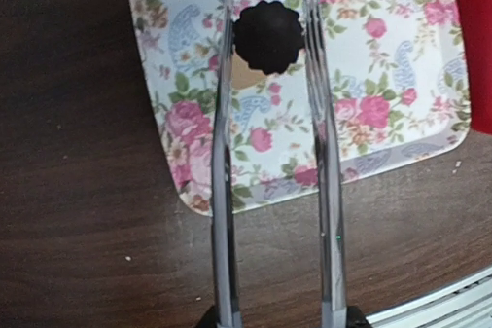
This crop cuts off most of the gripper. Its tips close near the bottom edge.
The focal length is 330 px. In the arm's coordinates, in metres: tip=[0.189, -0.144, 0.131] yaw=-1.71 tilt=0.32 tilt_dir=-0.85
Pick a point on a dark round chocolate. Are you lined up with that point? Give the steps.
Dark round chocolate: at (267, 35)
Where the gripper would land: (244, 206)
Gap right in the image ~ 0.003 m
Gap up in the image ~ 0.090 m
Image right, in the arm's axes = (cos(yaw), sin(yaw)) = (cos(-1.71), sin(-1.71)) = (-0.139, -0.990)
Image up, in the arm's axes = (-sin(yaw), cos(yaw)) = (0.990, -0.139)
Move = gap right * image right + gap up * image up = 0.003 * (-0.139, -0.990) + 0.090 * (0.990, -0.139) = (0.089, -0.015) m
New position = tip + move = (0.189, -0.144) + (0.089, -0.015) = (0.278, -0.159) m
Distance to move = sqrt(0.089**2 + (-0.015)**2) = 0.090 m
Lined up (within 0.02 m)? 0.090 >= 0.02, so no
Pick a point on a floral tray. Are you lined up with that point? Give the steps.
Floral tray: at (388, 25)
Where the gripper would land: (244, 206)
Gap right in the image ~ 0.100 m
Gap up in the image ~ 0.117 m
Image right, in the arm's axes = (cos(yaw), sin(yaw)) = (cos(-1.71), sin(-1.71)) = (-0.139, -0.990)
Image up, in the arm's axes = (-sin(yaw), cos(yaw)) = (0.990, -0.139)
Move = gap right * image right + gap up * image up = 0.100 * (-0.139, -0.990) + 0.117 * (0.990, -0.139) = (0.102, -0.115) m
New position = tip + move = (0.189, -0.144) + (0.102, -0.115) = (0.291, -0.259) m
Distance to move = sqrt(0.102**2 + (-0.115)**2) = 0.154 m
Lined up (within 0.02 m)? 0.154 >= 0.02, so no
